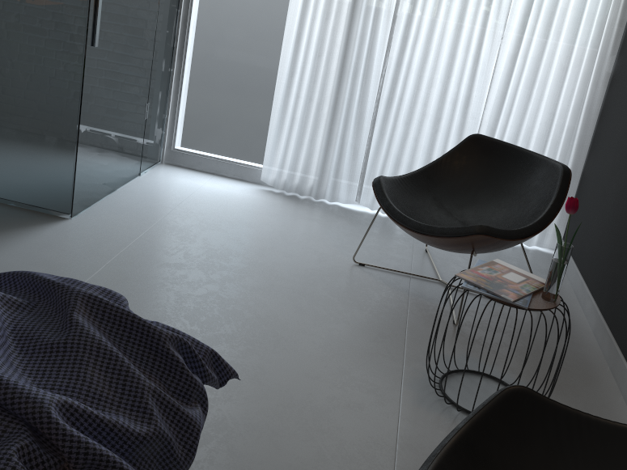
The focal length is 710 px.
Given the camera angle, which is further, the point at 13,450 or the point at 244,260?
the point at 244,260

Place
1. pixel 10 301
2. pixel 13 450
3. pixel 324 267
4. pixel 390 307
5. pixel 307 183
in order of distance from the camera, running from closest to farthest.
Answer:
pixel 13 450
pixel 10 301
pixel 390 307
pixel 324 267
pixel 307 183

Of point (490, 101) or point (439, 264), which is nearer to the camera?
point (439, 264)

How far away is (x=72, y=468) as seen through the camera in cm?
112

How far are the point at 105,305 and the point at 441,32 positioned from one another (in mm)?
3052

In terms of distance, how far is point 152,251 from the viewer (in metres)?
3.26

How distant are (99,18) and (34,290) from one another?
2.04 meters

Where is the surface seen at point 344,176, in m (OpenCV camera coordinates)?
(0.19, -0.36, 4.34)

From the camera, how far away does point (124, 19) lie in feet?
11.4

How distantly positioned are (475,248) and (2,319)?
213cm

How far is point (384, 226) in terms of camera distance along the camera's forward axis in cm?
418

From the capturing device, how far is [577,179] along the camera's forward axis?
162 inches

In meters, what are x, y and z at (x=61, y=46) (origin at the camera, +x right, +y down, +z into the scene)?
(-1.13, -0.85, 3.17)

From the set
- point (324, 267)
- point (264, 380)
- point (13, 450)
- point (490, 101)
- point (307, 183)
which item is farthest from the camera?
point (307, 183)

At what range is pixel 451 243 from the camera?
3050mm

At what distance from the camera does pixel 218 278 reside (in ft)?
10.2

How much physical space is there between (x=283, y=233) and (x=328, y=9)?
1311 millimetres

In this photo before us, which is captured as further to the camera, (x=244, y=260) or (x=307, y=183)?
(x=307, y=183)

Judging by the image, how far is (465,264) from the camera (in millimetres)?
3830

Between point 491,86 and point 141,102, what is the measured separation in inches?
77.9

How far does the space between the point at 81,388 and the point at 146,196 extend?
9.01 feet

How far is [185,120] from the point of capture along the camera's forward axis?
4507mm

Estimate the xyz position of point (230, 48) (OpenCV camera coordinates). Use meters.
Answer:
(-0.51, -1.14, 4.31)
